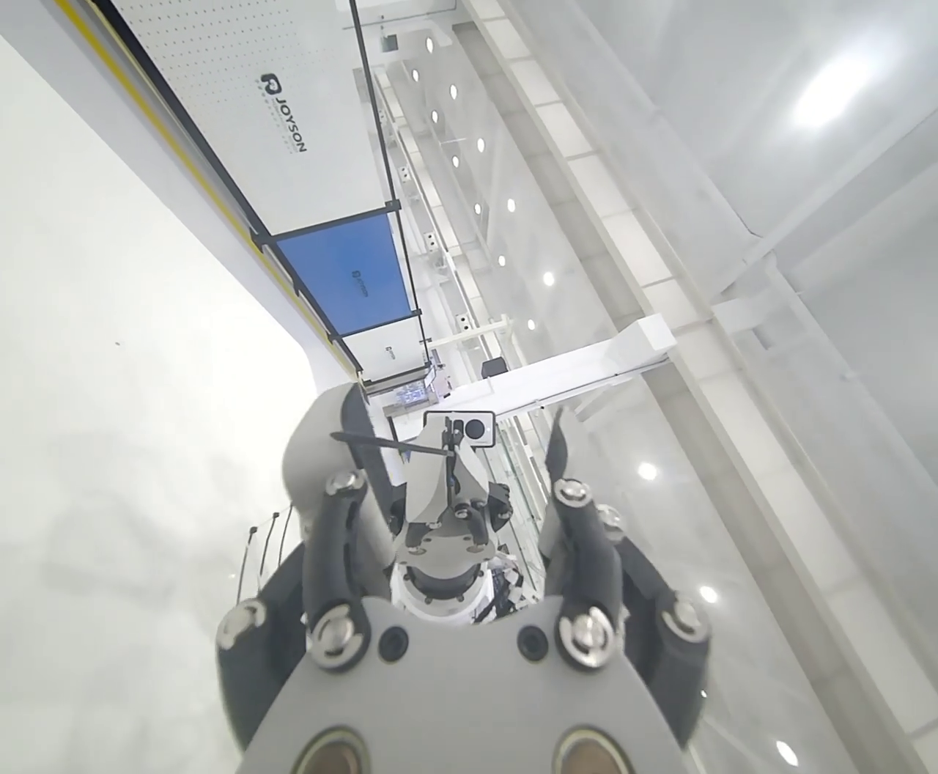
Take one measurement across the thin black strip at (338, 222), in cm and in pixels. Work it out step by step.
Real size ≈ 71.3 cm
Opposite edges: (277, 240), (400, 204)
Size in pixels = √((400 - 277)² + (240 - 204)²) = 128 px
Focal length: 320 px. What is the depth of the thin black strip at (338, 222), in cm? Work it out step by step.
Distance = focal length × real size / size in pixels = 320 × 71.3 / 128 = 178.2 cm
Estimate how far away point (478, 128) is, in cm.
455.7
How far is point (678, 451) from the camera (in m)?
3.33
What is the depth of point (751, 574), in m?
3.04
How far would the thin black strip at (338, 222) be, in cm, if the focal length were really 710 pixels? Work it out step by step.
Distance = focal length × real size / size in pixels = 710 × 71.3 / 128 = 395.5 cm
